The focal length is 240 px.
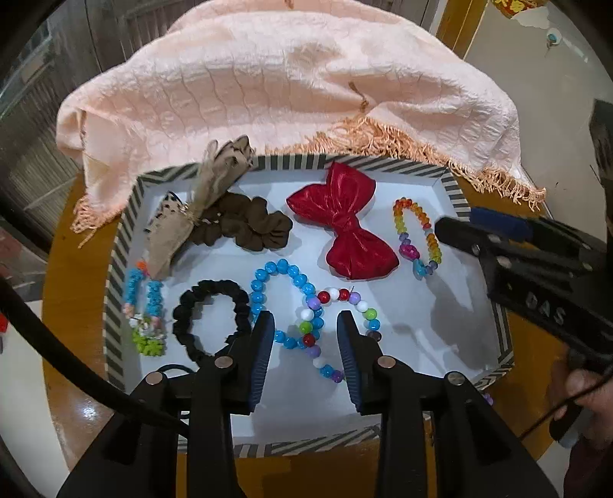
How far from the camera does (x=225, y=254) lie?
7.39 inches

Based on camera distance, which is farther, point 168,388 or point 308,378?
point 308,378

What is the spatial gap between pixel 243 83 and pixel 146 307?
240mm

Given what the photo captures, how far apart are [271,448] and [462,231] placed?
178 mm

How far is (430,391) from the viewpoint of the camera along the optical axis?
0.212 feet

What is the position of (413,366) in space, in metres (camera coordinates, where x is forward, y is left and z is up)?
(0.165, -0.088, -0.091)

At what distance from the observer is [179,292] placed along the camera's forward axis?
0.558 feet

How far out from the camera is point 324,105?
0.833 feet

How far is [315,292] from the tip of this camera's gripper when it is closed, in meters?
0.050

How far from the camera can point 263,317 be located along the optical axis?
109 mm

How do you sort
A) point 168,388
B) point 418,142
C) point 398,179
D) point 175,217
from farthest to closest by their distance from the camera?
point 418,142 → point 398,179 → point 175,217 → point 168,388

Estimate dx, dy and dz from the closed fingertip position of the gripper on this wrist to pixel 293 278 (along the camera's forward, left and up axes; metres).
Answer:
(0.051, 0.010, 0.018)

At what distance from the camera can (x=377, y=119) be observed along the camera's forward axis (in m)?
0.265

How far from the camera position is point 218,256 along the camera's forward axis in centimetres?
18.6

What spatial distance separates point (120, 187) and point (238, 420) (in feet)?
0.857

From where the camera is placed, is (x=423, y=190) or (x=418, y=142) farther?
(x=418, y=142)

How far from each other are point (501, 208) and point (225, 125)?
408 mm

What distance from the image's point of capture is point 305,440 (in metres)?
0.123

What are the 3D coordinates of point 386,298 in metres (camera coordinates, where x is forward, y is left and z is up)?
(0.187, -0.067, -0.035)

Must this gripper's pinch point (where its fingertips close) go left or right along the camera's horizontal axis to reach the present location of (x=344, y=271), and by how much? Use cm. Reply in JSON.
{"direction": "right", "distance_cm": 2.9}

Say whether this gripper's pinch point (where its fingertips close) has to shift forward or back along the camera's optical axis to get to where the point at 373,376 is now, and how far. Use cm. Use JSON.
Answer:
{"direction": "back", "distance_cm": 5.7}

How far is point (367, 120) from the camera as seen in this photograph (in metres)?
0.261

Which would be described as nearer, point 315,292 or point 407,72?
point 315,292

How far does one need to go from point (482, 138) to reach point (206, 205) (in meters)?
0.356

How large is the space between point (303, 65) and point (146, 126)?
0.676 ft

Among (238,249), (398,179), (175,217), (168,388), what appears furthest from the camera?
(398,179)

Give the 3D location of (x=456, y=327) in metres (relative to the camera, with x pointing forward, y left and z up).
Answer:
(0.182, -0.140, -0.066)
